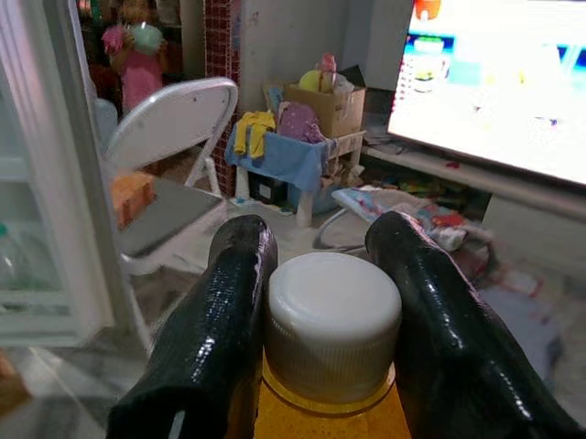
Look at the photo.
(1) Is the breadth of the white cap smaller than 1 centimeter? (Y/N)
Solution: N
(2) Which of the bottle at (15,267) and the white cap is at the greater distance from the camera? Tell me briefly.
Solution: That's the bottle.
